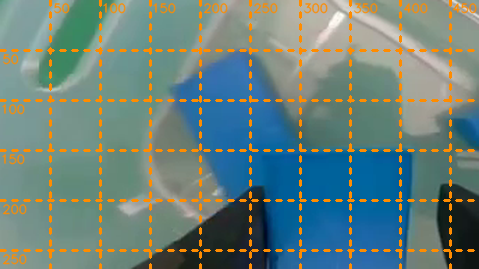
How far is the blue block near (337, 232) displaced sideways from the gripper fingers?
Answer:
left: 0.4 cm
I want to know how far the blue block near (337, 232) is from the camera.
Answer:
~10.4 cm
